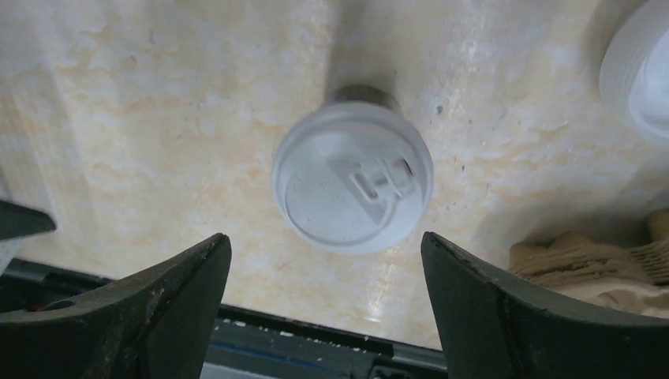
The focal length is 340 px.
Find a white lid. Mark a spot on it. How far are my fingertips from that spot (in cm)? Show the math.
Where the fingertips would meet: at (325, 239), depth ≈ 14.9 cm
White lid: at (352, 170), depth ≈ 17.1 cm
Ahead = object depth - fingertip depth = 17.1 - 14.9 = 2.2 cm
Right of the fingertips ≈ 1.3 cm
Down from the fingertips ≈ -3.1 cm
Distance = sqrt(ahead^2 + right^2 + down^2) = sqrt(2.2^2 + 1.3^2 + (-3.1)^2) = 4.0 cm
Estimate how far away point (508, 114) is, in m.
0.254
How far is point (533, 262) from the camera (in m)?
0.272
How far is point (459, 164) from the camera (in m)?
0.282
